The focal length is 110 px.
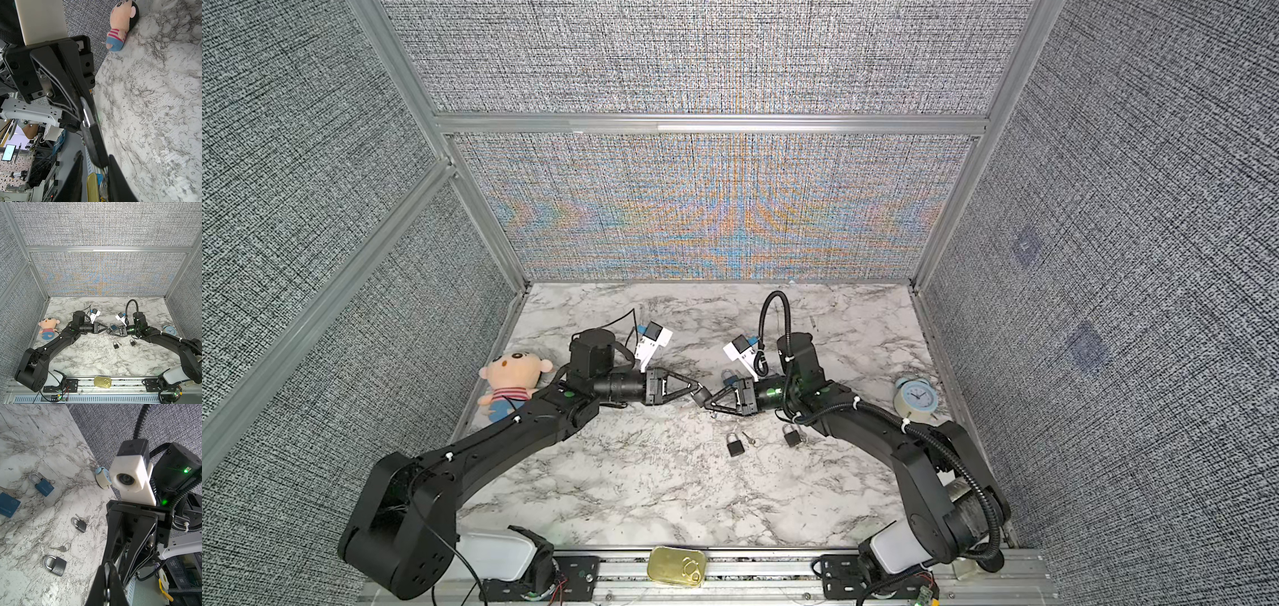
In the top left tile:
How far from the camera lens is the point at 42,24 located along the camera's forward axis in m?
0.11

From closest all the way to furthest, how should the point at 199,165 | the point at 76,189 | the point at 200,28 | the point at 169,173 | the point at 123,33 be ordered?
the point at 76,189
the point at 199,165
the point at 169,173
the point at 200,28
the point at 123,33

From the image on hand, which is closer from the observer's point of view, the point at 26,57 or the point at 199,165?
the point at 26,57

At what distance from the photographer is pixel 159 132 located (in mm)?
247

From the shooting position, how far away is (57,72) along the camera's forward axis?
3.73 inches

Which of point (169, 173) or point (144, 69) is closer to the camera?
point (169, 173)

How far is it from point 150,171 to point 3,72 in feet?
1.16

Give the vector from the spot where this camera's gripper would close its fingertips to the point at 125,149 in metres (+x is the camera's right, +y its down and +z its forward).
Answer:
(0.071, 0.074, 0.218)

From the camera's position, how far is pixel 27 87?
0.423 ft

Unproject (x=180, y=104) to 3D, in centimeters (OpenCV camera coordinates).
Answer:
(15.3, 0.6, 22.6)

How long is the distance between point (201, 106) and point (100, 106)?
0.35 meters

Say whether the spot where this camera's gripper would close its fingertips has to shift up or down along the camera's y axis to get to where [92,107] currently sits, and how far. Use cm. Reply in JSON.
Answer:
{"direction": "up", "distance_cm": 4.3}

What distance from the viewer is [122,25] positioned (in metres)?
0.42

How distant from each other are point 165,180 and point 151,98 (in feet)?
0.52

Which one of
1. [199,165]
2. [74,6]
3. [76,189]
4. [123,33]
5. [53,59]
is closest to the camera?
[76,189]

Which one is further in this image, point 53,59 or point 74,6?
point 74,6

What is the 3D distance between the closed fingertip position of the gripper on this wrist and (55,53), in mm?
102

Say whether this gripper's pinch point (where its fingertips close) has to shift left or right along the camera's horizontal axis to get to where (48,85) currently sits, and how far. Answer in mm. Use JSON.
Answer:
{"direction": "left", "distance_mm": 55}

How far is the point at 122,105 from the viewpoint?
37.7 cm

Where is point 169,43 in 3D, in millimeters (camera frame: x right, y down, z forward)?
(171, -135, 286)

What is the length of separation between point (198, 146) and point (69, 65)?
0.23 metres

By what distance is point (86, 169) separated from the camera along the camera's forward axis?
0.45m

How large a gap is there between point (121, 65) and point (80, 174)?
427 millimetres

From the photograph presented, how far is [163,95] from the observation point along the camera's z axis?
26.1 cm

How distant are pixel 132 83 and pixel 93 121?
1.017 feet

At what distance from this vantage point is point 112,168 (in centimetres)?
7.6

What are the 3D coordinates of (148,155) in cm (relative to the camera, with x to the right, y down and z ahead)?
(10.2, 11.1, 25.5)
